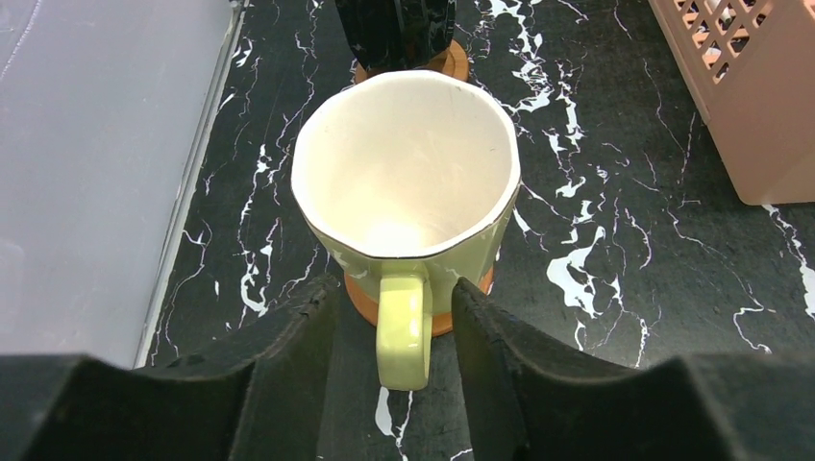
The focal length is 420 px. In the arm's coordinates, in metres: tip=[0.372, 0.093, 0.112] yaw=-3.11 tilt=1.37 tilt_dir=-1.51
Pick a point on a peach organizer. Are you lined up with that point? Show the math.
Peach organizer: at (756, 93)
Going straight down, the gripper lands at: (393, 283)
Error right in the image ≈ 0.199 m
Error up in the image ≈ 0.126 m
Image right, in the arm's axes = (cos(yaw), sin(yaw)) = (cos(-3.11), sin(-3.11)) = (-1.000, -0.032)
Image up, in the arm's axes = (-sin(yaw), cos(yaw)) = (0.032, -1.000)
Move = error right · image right + error up · image up = 0.199 · (-1.000, -0.032) + 0.126 · (0.032, -1.000) = (-0.195, -0.132) m
Goal = tip + move = (0.372, 0.093) + (-0.195, -0.132) = (0.177, -0.039) m
Length of the move = √((-0.195)² + (-0.132)²) = 0.235 m
Lined up (within 0.02 m)? 0.235 ≥ 0.02, so no
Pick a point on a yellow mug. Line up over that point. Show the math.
Yellow mug: at (406, 165)
Going straight down, the gripper lands at: (393, 283)
Error right in the image ≈ 0.005 m
Error up in the image ≈ 0.055 m
Image right, in the arm's axes = (cos(yaw), sin(yaw)) = (cos(-3.11), sin(-3.11)) = (-1.000, -0.032)
Image up, in the arm's axes = (-sin(yaw), cos(yaw)) = (0.032, -1.000)
Move = error right · image right + error up · image up = 0.005 · (-1.000, -0.032) + 0.055 · (0.032, -1.000) = (-0.003, -0.055) m
Goal = tip + move = (0.372, 0.093) + (-0.003, -0.055) = (0.369, 0.038) m
Length of the move = √((-0.003)² + (-0.055)²) = 0.055 m
Already lined up (within 0.02 m)? 0.055 ≥ 0.02, so no
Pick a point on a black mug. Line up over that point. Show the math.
Black mug: at (397, 29)
Going straight down, the gripper lands at: (393, 283)
Error right in the image ≈ -0.003 m
Error up in the image ≈ 0.179 m
Image right, in the arm's axes = (cos(yaw), sin(yaw)) = (cos(-3.11), sin(-3.11)) = (-1.000, -0.032)
Image up, in the arm's axes = (-sin(yaw), cos(yaw)) = (0.032, -1.000)
Move = error right · image right + error up · image up = -0.003 · (-1.000, -0.032) + 0.179 · (0.032, -1.000) = (0.009, -0.179) m
Goal = tip + move = (0.372, 0.093) + (0.009, -0.179) = (0.381, -0.086) m
Length of the move = √(0.009² + (-0.179)²) = 0.179 m
Already lined up (within 0.02 m)? 0.179 ≥ 0.02, so no
